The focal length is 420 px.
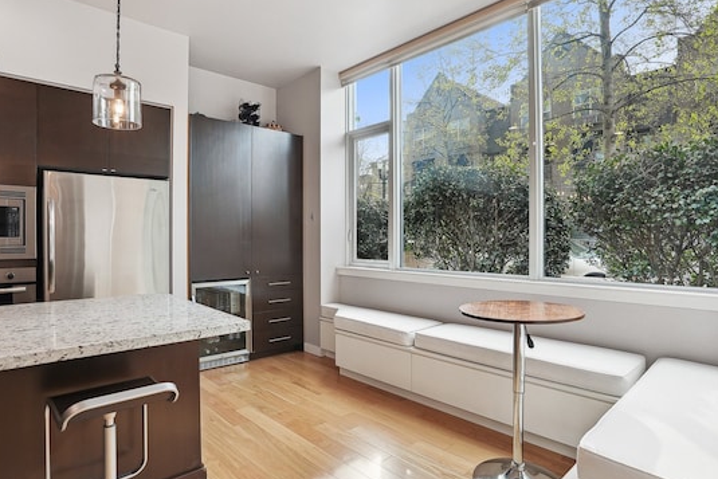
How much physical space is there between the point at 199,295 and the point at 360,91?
105 inches

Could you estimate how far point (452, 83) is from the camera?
367cm

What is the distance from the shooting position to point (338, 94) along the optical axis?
14.9 feet

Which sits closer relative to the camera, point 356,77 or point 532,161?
point 532,161

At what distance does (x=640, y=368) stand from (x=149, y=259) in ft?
11.3

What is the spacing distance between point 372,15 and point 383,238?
201 centimetres

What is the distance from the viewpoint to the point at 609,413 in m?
1.74

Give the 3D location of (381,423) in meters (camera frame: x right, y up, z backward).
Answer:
(0.15, -1.22, -2.80)

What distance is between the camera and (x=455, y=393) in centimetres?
281

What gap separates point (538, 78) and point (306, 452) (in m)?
2.96

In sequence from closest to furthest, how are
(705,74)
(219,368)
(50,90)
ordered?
1. (705,74)
2. (50,90)
3. (219,368)

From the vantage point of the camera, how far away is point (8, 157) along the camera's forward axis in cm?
278

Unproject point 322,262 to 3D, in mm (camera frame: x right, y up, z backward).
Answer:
(-375, -237, -4380)

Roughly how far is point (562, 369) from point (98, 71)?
3.78 meters

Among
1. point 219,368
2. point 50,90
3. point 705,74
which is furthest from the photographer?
point 219,368

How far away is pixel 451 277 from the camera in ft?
11.2

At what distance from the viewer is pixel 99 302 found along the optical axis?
7.40 feet

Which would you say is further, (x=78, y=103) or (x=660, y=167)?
(x=78, y=103)

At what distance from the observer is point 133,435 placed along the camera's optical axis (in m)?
1.86

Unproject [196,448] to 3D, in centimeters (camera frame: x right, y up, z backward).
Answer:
(-79, -101, -204)

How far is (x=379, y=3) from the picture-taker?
10.3ft

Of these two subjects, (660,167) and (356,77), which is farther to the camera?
(356,77)

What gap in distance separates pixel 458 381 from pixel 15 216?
10.3 ft
